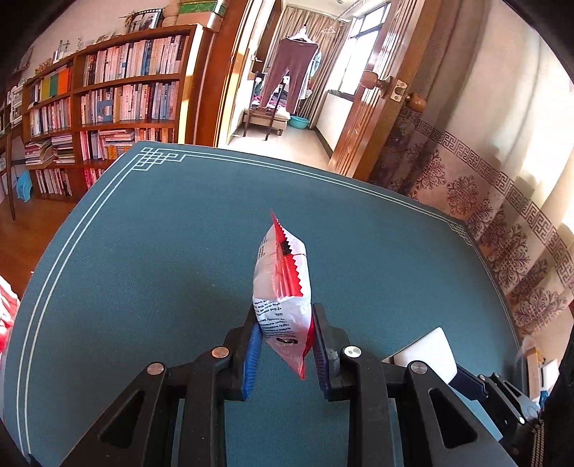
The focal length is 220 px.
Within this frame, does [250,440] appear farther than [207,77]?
No

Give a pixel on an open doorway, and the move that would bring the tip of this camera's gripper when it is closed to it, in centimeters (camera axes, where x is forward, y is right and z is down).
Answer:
(287, 79), offset (173.6, -1.1, -191.4)

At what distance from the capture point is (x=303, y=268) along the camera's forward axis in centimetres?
9.6

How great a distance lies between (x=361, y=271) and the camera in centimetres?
23.8

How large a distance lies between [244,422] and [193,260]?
0.141 m

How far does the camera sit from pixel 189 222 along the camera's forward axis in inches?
8.49

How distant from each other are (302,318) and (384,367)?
4.2 cm

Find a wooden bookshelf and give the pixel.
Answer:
(108,108)

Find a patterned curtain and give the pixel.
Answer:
(502, 216)

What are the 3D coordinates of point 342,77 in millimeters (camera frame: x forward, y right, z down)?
(3034, 983, -3213)

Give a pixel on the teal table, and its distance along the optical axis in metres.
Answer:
[144,252], 0.176 metres

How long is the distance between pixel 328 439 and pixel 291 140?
10.940 feet

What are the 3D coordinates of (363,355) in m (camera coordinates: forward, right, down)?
(0.077, 0.029, 0.040)

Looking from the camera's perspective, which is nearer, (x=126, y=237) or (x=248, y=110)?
(x=126, y=237)

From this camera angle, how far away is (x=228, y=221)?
23.3 cm

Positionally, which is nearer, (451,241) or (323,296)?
(323,296)

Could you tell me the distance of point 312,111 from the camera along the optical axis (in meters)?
3.612

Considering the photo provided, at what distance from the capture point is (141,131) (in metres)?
0.860

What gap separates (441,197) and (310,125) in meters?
3.891

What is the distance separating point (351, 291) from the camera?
0.707 feet

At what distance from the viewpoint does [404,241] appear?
0.307 m
